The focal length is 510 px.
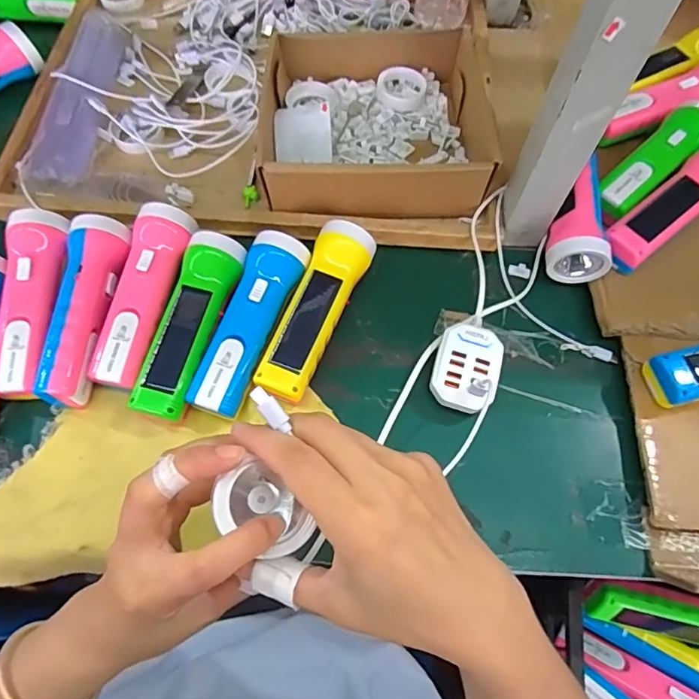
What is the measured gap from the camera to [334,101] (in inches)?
21.88

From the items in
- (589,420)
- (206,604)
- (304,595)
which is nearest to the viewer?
(304,595)

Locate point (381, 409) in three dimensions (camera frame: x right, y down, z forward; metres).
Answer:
(0.027, 0.051, 0.434)

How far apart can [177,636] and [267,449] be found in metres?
0.117

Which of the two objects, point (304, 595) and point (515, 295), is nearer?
point (304, 595)

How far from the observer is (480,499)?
0.411 metres

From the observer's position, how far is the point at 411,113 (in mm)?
553

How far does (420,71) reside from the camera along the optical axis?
22.36 inches

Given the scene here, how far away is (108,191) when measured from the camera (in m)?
0.512

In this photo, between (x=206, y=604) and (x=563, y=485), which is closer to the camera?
(x=206, y=604)

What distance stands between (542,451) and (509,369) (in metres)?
0.075

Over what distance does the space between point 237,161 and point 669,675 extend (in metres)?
0.645

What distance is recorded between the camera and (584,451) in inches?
16.71

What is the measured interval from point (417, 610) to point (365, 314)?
0.972 ft

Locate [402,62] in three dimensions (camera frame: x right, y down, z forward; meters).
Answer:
(0.058, -0.311, 0.561)

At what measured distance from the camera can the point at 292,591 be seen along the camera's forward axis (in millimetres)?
233

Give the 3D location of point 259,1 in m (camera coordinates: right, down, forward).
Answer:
(-0.109, -0.423, 0.628)

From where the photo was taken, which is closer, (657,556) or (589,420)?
(657,556)

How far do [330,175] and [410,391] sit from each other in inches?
7.90

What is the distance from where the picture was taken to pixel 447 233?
0.483 m

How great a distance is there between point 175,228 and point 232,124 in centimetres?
16.3

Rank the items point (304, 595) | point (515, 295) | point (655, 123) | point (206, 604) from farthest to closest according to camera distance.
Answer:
point (655, 123) → point (515, 295) → point (206, 604) → point (304, 595)

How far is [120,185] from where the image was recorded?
51.4 centimetres
